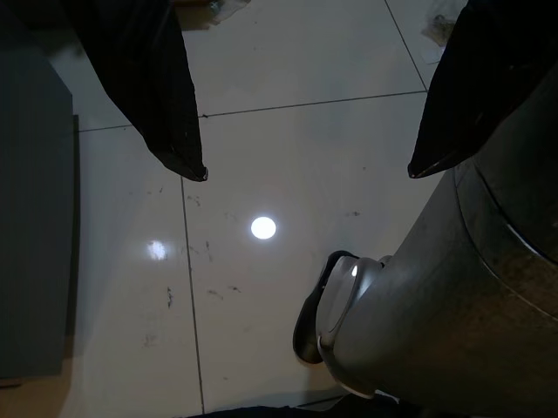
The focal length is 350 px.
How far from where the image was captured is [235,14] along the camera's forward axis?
83.8 centimetres

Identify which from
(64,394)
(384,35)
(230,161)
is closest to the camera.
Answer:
(64,394)

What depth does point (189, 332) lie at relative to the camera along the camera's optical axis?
1.925 feet

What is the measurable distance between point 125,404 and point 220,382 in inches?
5.81

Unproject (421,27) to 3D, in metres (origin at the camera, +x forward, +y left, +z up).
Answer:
(0.871, -0.352, 0.467)

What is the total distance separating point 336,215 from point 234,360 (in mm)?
315

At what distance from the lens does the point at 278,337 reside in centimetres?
59.4

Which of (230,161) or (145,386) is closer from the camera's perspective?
(145,386)

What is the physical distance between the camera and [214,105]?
2.428 feet

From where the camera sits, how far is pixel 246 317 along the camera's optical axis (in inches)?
23.74

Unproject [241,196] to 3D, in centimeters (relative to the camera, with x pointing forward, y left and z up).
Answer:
(67.5, 7.2, 3.6)

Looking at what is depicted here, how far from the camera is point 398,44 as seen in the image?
0.844m

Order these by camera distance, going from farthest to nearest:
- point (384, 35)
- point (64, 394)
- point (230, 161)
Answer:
1. point (384, 35)
2. point (230, 161)
3. point (64, 394)

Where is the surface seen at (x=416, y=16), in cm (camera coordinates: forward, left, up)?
(88.3, -34.4, 50.0)

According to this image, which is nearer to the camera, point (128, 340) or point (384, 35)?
point (128, 340)

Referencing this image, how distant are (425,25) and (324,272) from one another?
688 mm

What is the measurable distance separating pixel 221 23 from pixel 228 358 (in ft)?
2.403

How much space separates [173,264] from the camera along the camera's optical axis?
62.2 centimetres

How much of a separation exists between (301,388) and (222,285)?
0.213m

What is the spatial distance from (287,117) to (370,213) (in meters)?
0.270

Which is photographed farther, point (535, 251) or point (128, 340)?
point (128, 340)

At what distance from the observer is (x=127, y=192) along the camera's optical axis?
66.1 centimetres

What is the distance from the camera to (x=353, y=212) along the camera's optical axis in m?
0.678
